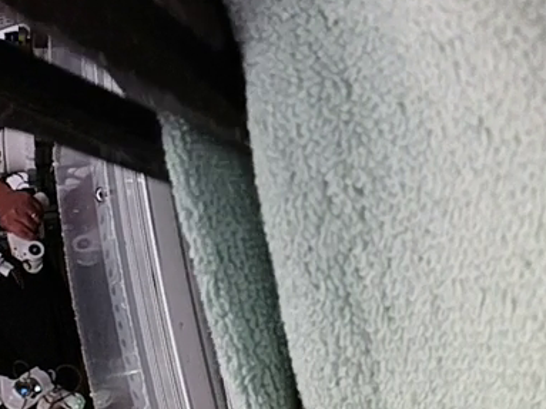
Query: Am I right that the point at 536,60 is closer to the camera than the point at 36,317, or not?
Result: yes
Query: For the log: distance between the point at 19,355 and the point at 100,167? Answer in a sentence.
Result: It comes to 78.0cm.
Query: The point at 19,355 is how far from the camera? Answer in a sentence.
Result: I'd say 85.7cm.
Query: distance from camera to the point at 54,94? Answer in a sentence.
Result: I'd estimate 7.8cm.
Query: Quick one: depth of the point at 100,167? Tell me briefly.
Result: Approximately 27.8cm.
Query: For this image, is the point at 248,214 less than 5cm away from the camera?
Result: no
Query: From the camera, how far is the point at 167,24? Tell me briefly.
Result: Roughly 6.9cm.
